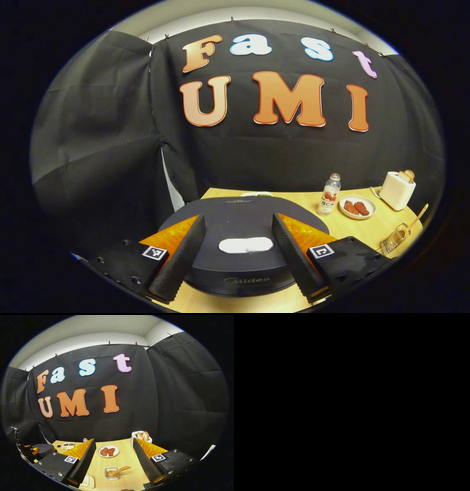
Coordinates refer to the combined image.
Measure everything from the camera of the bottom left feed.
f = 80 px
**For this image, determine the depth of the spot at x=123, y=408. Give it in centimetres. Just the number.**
77.4

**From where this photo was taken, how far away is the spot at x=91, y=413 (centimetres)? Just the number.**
74.6

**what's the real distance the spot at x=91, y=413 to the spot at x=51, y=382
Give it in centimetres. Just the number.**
66.6

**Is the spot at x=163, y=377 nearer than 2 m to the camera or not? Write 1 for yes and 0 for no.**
1

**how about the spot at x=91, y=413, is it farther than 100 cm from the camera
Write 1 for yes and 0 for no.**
0

